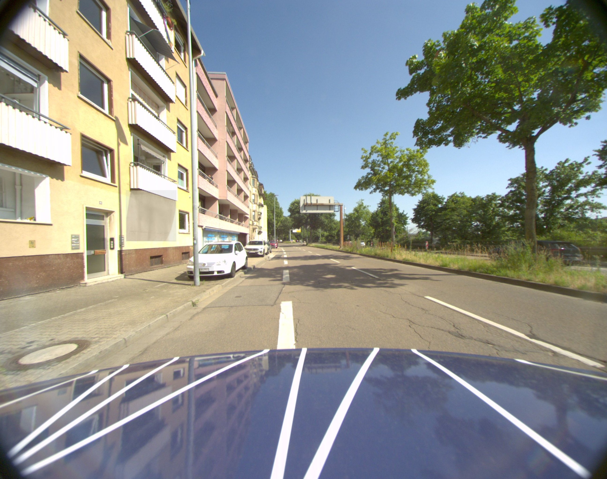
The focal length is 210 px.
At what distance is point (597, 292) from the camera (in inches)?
201

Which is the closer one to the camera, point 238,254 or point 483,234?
point 238,254

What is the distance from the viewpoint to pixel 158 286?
25.5ft

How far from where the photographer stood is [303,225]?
53713mm

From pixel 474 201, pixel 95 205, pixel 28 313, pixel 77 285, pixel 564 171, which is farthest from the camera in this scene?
pixel 474 201

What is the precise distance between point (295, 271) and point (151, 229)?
739 centimetres

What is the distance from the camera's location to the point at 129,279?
8.99m

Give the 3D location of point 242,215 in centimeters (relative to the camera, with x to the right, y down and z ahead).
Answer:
(-967, -406, 3301)

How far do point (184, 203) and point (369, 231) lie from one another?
5261cm

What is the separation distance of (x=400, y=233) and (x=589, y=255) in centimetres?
3247

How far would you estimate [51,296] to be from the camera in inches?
244

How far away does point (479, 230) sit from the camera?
26368 millimetres

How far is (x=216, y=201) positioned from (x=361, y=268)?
49.1ft

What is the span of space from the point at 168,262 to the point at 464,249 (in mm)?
27937

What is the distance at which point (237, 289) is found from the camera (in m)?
7.73

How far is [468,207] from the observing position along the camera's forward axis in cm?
2532

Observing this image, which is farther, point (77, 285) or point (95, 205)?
point (95, 205)

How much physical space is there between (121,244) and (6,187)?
325 cm

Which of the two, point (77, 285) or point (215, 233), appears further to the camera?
point (215, 233)

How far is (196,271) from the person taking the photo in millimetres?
7117

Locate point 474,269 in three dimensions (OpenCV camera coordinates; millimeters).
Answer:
(7032, 1141, 8827)

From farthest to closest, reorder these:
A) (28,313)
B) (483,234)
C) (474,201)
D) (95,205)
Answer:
(474,201) → (483,234) → (95,205) → (28,313)

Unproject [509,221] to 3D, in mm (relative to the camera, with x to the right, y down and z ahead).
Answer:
(19607, -1966, 20397)
